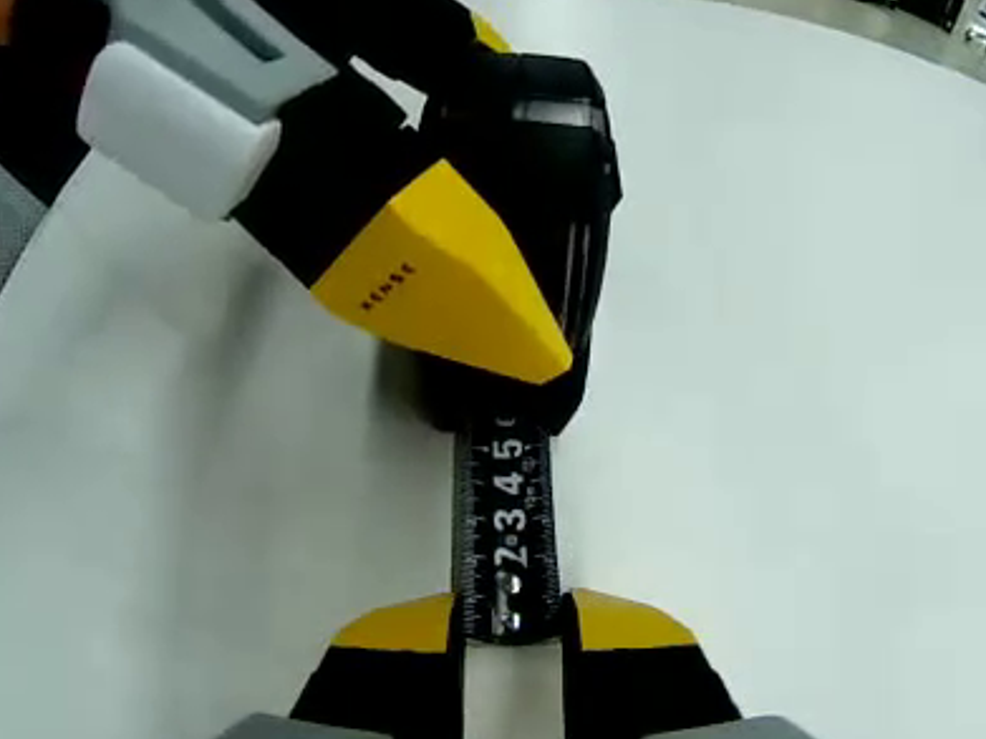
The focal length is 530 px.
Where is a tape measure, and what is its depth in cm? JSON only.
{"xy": [508, 583], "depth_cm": 10.9}
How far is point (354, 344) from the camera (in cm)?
17.1
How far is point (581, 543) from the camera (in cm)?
13.7
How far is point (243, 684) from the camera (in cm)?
10.8
